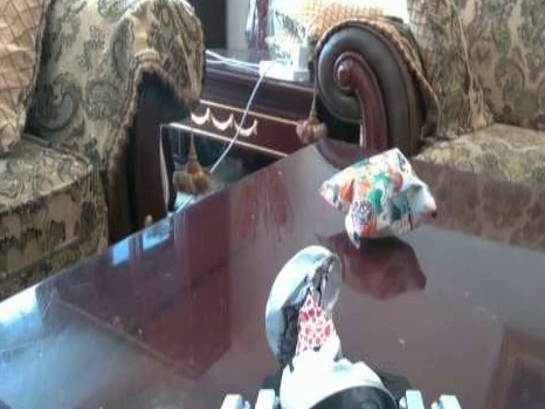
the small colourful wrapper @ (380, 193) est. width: 8 cm
